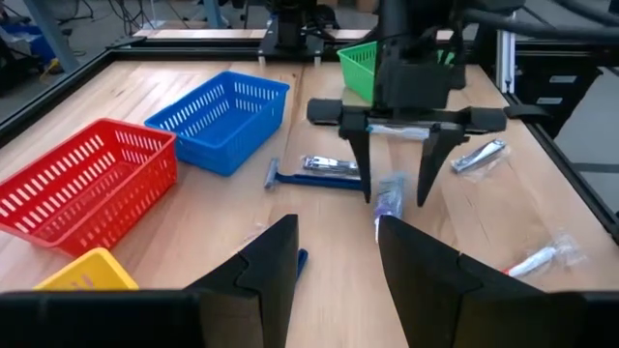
Approach-axis distance from fingertips to the yellow basket at (x=95, y=272), please. Report lengths in cm.
=> ~9.3 centimetres
Which way must you shift to be aligned with the yellow basket at (x=95, y=272): left or right?
=> left
How far above or below the gripper's pointing line is the yellow basket at (x=95, y=272) in the wrist camera image (cm)?
=> down 8.8 centimetres
